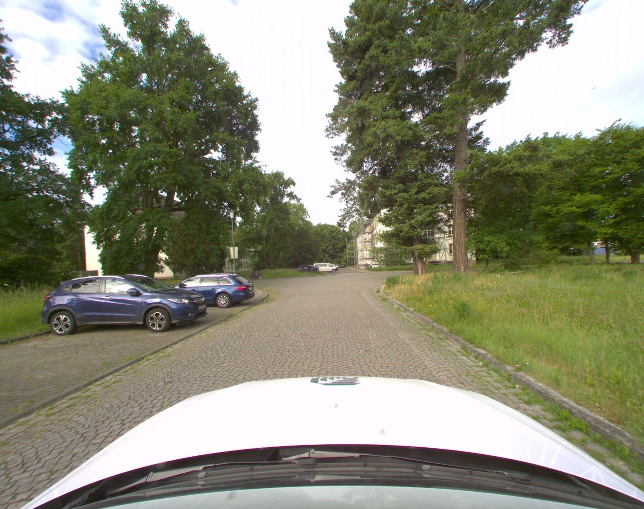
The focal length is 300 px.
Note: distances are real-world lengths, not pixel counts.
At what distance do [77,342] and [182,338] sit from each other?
2474 millimetres

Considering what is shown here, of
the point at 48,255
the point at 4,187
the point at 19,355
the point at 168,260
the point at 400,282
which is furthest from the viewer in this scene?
the point at 168,260

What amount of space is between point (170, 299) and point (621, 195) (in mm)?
31651

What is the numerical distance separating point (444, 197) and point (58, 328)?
20441 mm

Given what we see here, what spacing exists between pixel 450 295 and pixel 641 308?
166 inches

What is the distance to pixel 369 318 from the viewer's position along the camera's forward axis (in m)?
8.33

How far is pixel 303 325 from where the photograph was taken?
7.65m

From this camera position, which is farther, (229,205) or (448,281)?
(229,205)

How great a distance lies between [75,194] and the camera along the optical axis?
19.2m

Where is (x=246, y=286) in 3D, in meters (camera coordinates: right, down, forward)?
(-3.32, 1.42, 13.12)

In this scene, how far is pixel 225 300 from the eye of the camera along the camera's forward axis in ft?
41.8

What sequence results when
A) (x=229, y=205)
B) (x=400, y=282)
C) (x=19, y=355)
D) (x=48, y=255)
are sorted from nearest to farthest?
(x=19, y=355)
(x=400, y=282)
(x=48, y=255)
(x=229, y=205)

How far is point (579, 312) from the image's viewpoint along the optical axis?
238 inches

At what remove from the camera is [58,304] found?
829 cm

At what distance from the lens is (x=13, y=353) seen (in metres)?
6.55

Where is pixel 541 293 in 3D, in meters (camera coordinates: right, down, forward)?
(6.06, 1.07, 7.95)

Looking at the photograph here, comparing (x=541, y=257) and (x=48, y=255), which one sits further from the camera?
(x=48, y=255)

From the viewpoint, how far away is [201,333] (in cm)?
794

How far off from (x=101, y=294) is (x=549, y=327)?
10.4 m

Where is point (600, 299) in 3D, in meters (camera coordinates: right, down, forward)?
(6.33, 1.02, 6.48)

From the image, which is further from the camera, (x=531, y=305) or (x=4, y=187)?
(x=4, y=187)

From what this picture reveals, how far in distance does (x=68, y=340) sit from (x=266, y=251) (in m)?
54.1

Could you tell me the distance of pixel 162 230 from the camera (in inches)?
989
